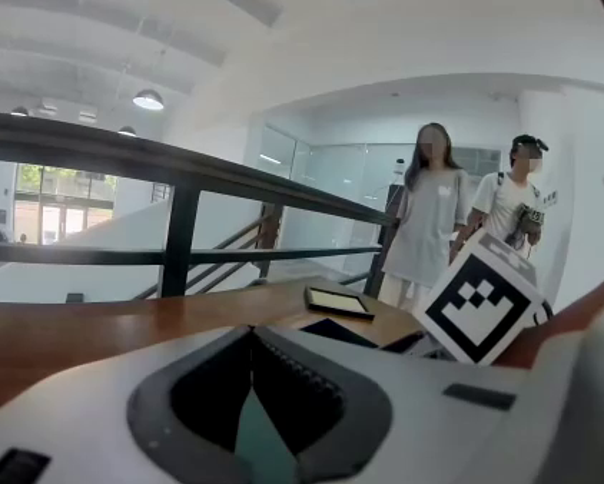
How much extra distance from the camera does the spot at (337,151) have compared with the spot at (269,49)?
5.8 ft

